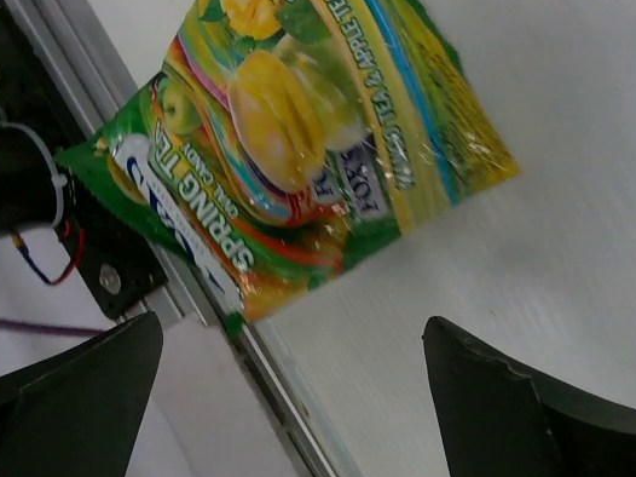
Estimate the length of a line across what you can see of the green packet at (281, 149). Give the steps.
True size ≈ 11.7 cm
Endpoints: (195, 0), (349, 268)
Apparent size = sqrt((349 - 195)^2 + (268 - 0)^2) = 309 px
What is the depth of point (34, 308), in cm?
41.1
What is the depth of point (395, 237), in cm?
17.5
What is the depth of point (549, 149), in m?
0.155
